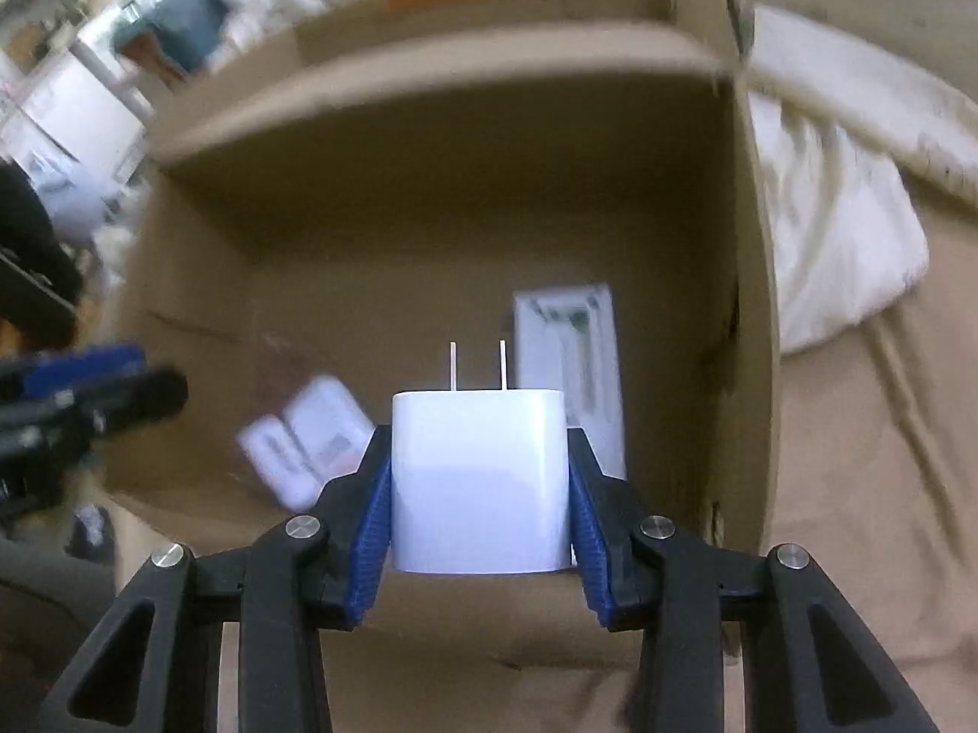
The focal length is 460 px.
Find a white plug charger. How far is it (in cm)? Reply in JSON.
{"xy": [479, 462], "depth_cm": 9.8}
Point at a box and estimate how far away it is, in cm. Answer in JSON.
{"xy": [430, 151], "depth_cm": 19.3}
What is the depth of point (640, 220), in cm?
22.3
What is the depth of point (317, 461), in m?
0.220
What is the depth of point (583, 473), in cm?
9.7
